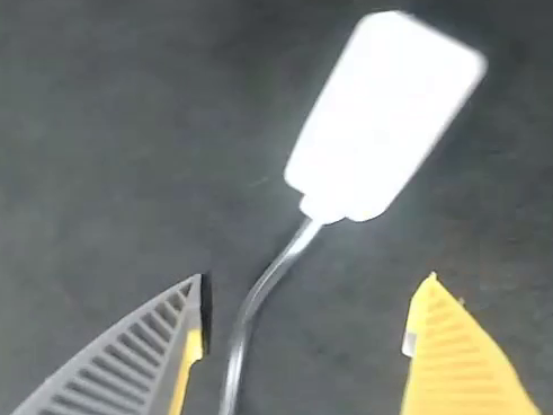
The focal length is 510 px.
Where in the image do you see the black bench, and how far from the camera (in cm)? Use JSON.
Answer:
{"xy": [30, 120], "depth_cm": 20.6}

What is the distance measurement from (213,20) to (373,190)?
0.077 m

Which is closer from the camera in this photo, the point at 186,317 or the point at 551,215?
the point at 186,317

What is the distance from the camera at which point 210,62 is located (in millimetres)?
175

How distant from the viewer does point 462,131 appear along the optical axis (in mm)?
157

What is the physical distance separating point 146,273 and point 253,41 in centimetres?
10.3

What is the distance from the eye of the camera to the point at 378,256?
0.580 feet

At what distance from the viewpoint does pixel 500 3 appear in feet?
0.476

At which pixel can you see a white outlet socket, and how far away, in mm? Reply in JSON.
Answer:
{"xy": [385, 120], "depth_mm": 148}

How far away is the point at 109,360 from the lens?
0.094 meters

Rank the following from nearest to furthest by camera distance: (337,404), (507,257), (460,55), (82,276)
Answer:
(460,55) < (507,257) < (337,404) < (82,276)

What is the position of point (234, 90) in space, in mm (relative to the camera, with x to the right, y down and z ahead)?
(-14, -40, 175)

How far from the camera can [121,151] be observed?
0.646 ft

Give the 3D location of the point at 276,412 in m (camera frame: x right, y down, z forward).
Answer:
(0.000, 0.084, 0.211)

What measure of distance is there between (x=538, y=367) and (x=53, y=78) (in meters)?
0.201

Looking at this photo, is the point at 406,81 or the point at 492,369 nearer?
the point at 492,369

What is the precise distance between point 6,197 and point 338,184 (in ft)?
0.509

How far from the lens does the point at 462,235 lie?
16.6 cm

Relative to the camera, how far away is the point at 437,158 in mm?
161
